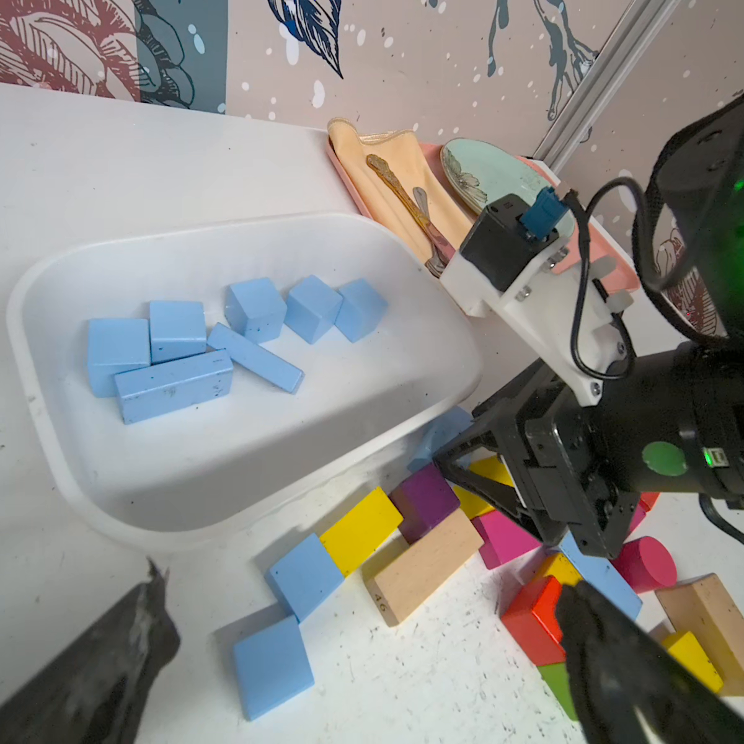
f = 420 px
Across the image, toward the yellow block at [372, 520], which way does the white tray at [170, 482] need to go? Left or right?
right
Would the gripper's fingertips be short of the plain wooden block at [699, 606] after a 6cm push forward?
yes
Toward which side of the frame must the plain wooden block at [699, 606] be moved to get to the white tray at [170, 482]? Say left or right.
left
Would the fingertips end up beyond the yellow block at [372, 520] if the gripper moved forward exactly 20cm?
yes
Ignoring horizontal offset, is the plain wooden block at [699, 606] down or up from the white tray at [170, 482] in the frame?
down
